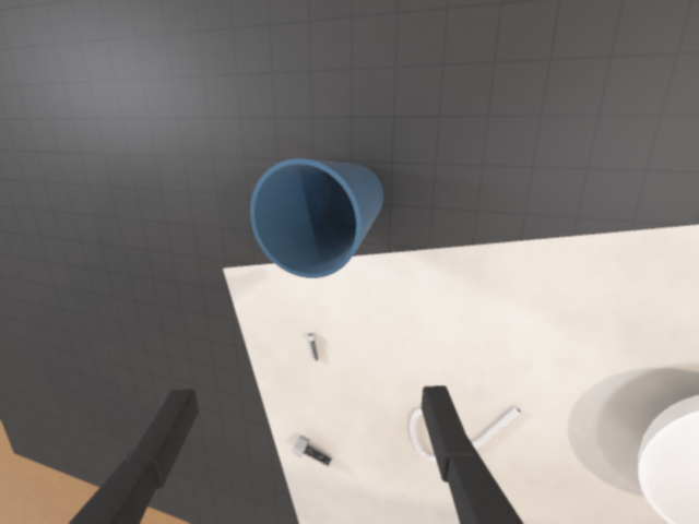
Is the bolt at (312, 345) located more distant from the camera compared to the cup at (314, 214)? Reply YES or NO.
YES
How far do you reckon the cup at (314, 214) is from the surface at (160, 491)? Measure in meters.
Best guess: 0.537 m.
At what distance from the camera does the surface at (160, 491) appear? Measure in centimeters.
That's 57.3 cm.
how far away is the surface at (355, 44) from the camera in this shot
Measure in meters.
Depth: 0.281 m.
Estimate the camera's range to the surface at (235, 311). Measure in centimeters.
Somewhere near 40.5 cm.
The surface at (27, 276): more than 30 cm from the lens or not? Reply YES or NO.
YES
